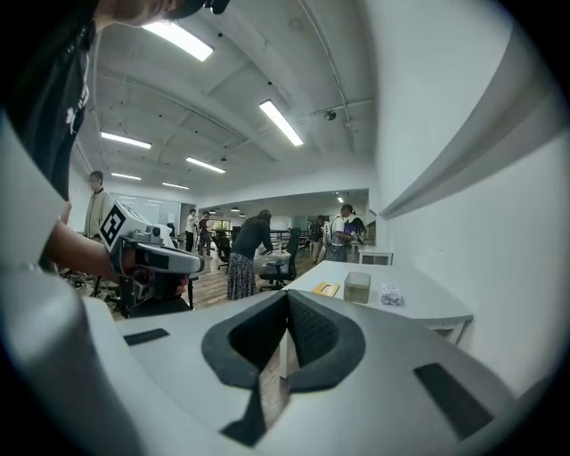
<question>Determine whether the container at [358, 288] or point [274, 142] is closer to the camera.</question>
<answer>container at [358, 288]</answer>
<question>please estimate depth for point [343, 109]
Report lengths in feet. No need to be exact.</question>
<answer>6</answer>
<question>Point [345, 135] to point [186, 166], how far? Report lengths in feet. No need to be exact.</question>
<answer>20</answer>
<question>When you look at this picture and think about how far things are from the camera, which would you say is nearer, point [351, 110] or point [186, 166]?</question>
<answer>point [351, 110]</answer>
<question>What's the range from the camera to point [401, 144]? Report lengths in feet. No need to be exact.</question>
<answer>3</answer>
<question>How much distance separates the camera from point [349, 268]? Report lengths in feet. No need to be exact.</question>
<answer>4</answer>
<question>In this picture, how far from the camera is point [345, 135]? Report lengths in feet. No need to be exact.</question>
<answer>9</answer>
